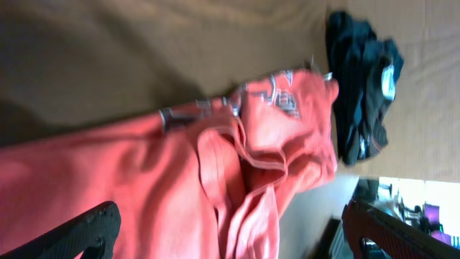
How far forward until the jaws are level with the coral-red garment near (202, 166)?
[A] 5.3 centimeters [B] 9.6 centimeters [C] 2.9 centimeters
[A]
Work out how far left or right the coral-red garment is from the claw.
left 1.8 centimeters
